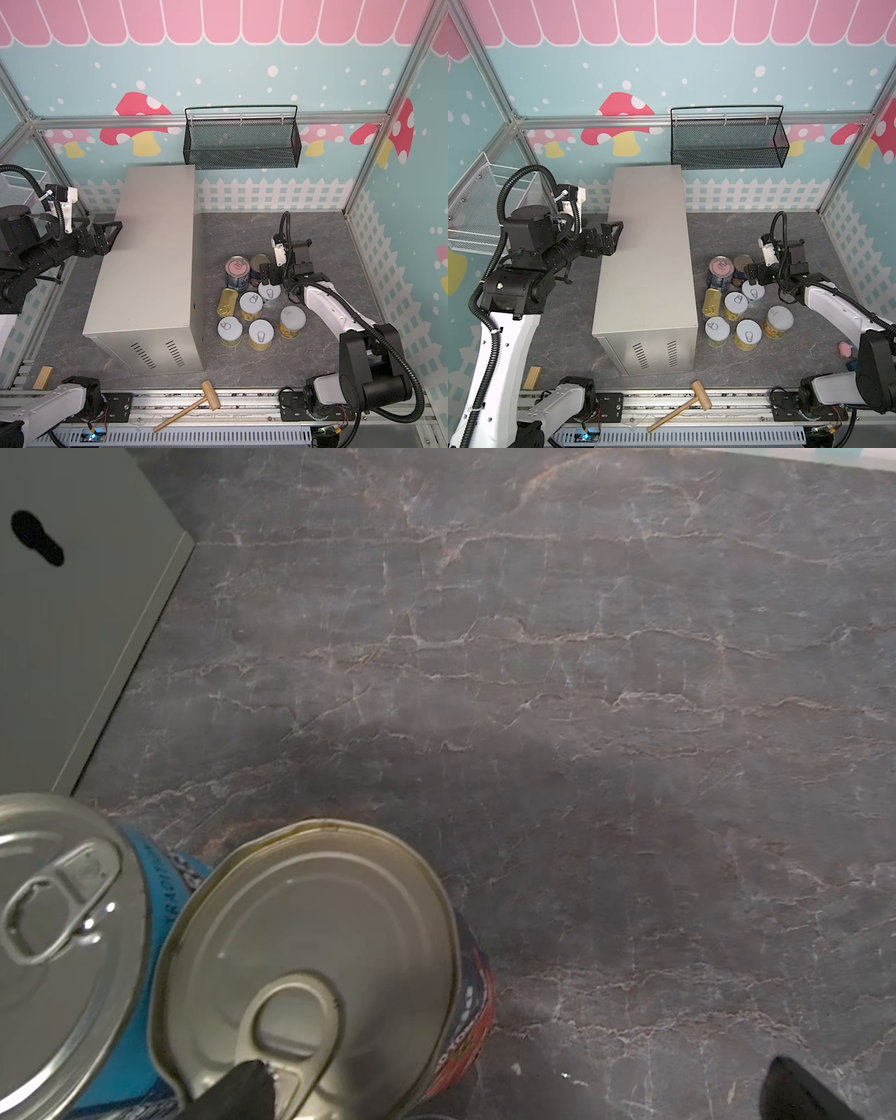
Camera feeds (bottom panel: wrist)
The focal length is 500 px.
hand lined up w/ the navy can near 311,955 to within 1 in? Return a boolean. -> False
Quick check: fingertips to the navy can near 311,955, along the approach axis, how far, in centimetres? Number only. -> 3.3
